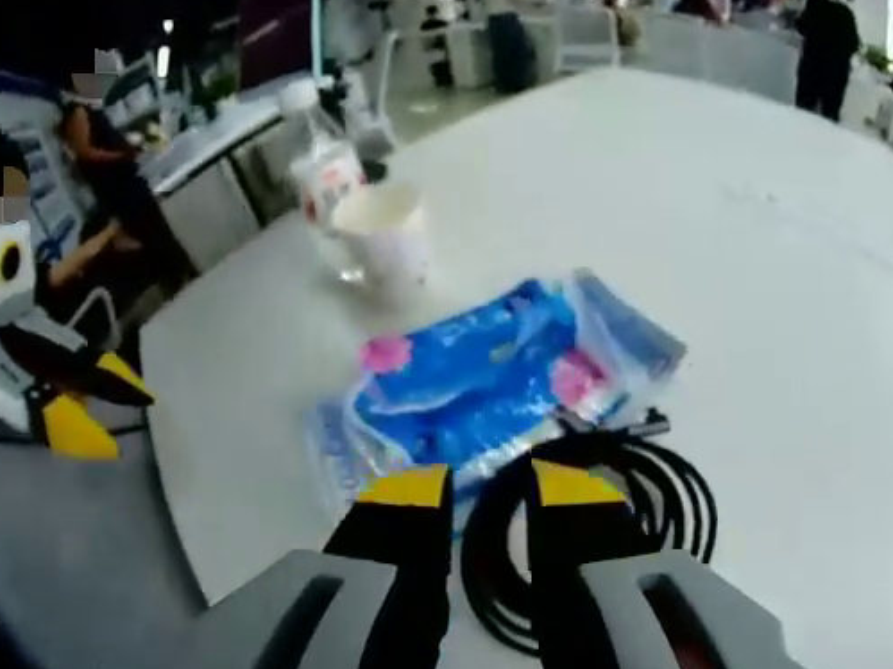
Question: How wide is the paper cup near 394,206, so I know how far to open the claw in meters? Round it.
Answer: 0.05

